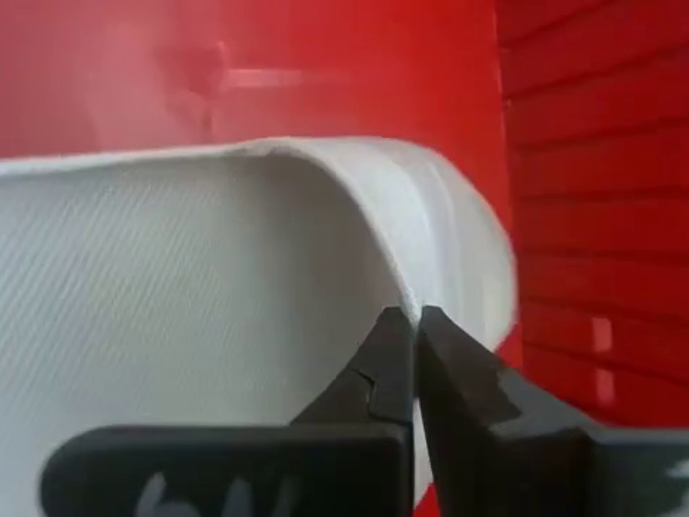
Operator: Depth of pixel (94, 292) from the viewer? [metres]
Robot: Roughly 0.146 m
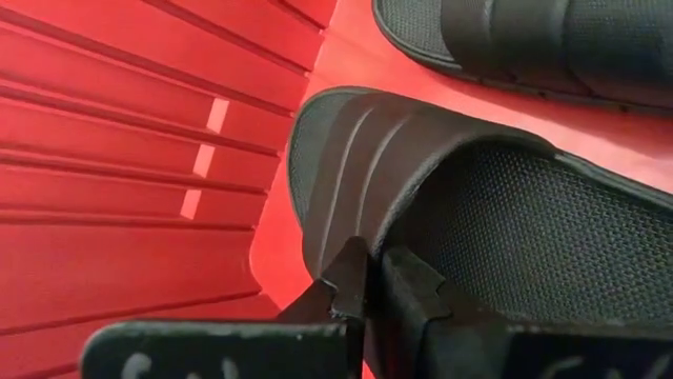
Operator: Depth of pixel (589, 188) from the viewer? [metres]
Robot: Roughly 0.123 m
